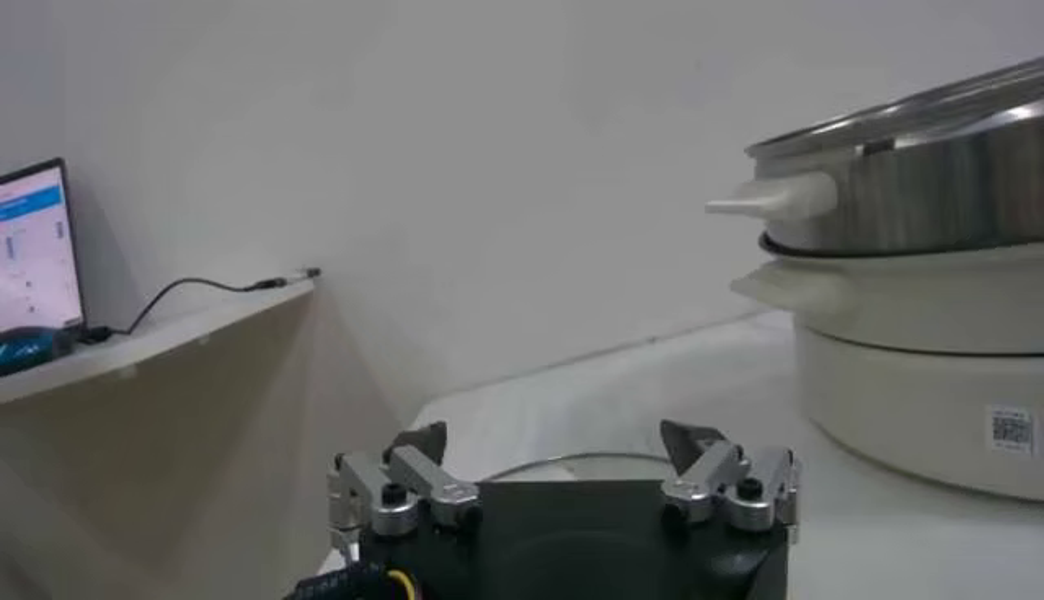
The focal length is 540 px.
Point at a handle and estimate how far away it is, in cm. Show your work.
Pixel: (788, 199)
Edges: (706, 209), (836, 192)
Size in pixels = √((836 - 706)² + (209 - 192)²) = 131 px
True size ≈ 8.2 cm
Depth = focal length · true size / size in pixels = 540 · 8.2 / 131 = 33.8 cm
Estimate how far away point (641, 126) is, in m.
0.663
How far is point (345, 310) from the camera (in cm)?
75.8
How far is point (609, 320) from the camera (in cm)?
72.4
